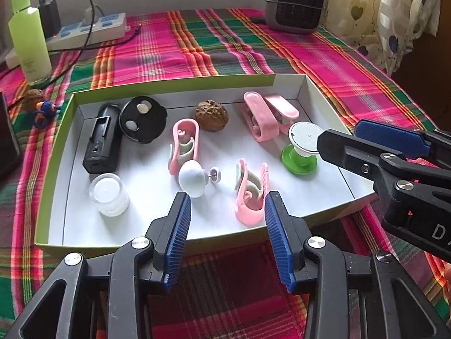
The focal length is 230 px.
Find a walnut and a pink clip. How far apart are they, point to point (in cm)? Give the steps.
Walnut: pixel (211, 115), depth ≈ 19.4 cm
Pink clip: pixel (250, 192), depth ≈ 15.7 cm
Offset in the image plane ≈ 6.3 cm
Depth offset = 19.4 − 15.7 = 3.7 cm
Total distance = √(offset in the image plane² + depth offset²) = √(6.3² + 3.7²) = 7.3 cm
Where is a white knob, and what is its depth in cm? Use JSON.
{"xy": [193, 179], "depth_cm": 15.4}
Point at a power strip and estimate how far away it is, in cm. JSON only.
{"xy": [83, 29], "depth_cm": 31.6}
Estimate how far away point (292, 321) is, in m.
0.11
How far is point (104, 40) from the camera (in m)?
0.33
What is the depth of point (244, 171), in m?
0.17
